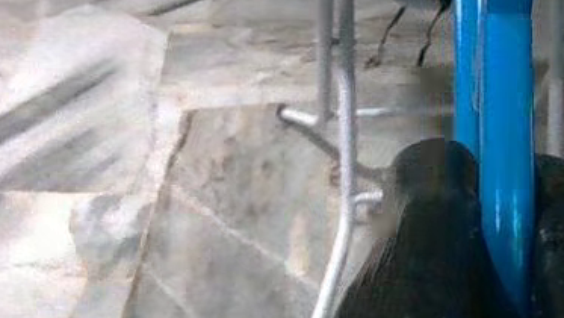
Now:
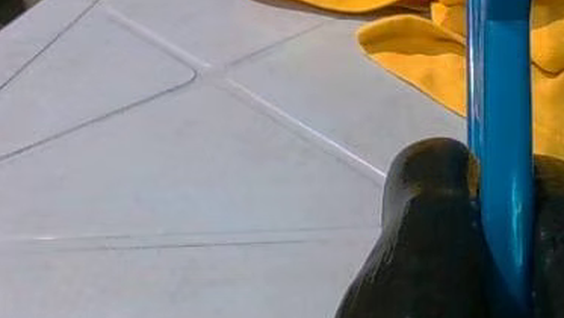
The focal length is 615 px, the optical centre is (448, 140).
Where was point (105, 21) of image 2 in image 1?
out of view
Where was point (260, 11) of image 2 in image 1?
out of view
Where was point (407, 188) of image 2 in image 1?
on the gripper
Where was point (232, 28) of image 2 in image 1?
out of view
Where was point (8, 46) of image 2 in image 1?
out of view
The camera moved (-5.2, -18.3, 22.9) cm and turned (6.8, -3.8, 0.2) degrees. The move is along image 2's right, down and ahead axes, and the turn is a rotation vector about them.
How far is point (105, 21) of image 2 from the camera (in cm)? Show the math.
In image 1: out of view, so can't triangulate
Estimated depth ≈ 29.9 cm
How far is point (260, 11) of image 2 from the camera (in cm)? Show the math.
In image 1: out of view, so can't triangulate
Estimated depth ≈ 31.6 cm
